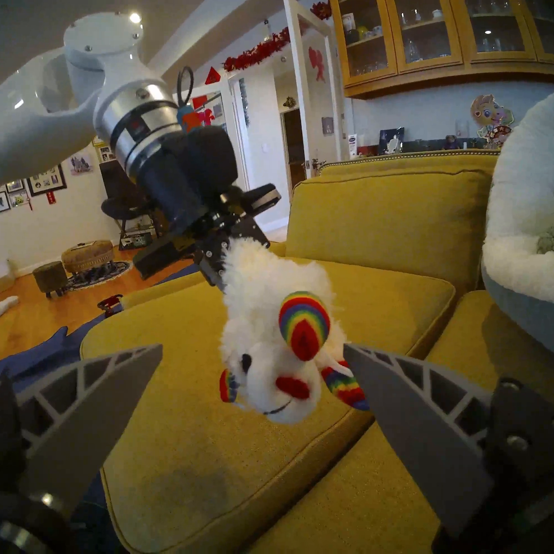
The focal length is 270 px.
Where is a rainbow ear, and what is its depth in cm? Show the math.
Pixel: (303, 320)
Opposite edges: (283, 337), (326, 310)
Apparent span = √((326 − 283)² + (337 − 310)²) = 51 px
Real span ≈ 2.2 cm
Distance from the camera = focal length × real span / apparent span = 270 × 2.2 / 51 = 11.6 cm
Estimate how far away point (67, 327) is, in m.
1.970
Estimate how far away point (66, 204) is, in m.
4.248
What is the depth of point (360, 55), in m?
1.642
